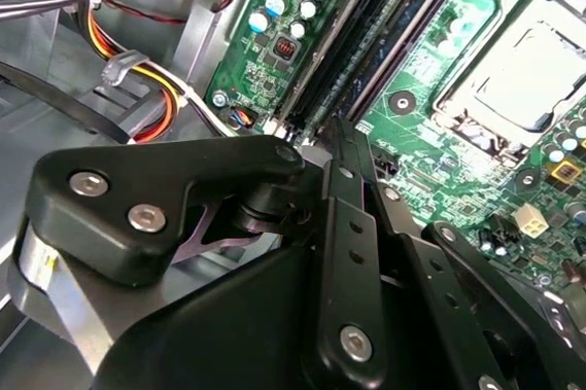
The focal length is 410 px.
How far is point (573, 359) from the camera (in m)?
0.088
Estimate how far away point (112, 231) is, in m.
0.068
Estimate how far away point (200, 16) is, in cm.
18.1
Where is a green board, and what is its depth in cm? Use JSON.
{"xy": [449, 180], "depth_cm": 20.6}
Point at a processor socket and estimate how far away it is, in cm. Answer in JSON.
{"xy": [545, 48], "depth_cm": 16.3}
